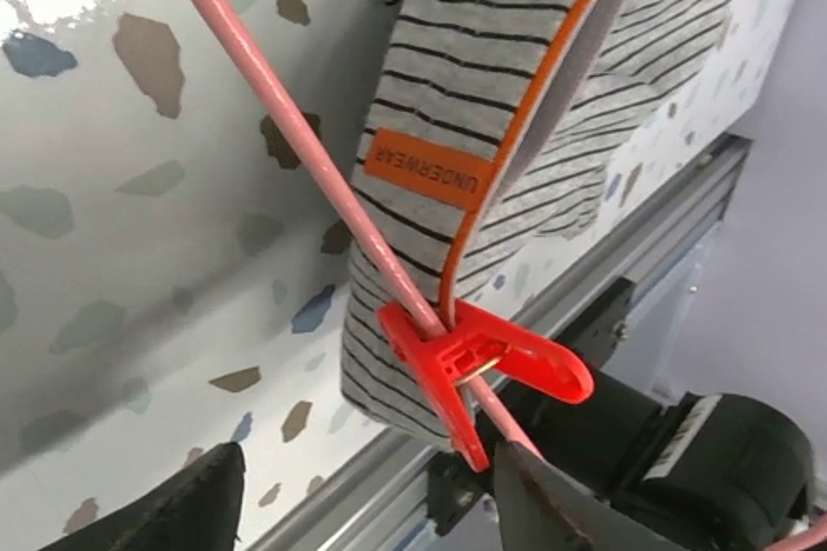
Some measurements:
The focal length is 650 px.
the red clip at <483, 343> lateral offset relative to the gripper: 1 inch to the right
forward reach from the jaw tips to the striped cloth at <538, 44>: 2 inches
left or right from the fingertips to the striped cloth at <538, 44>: right
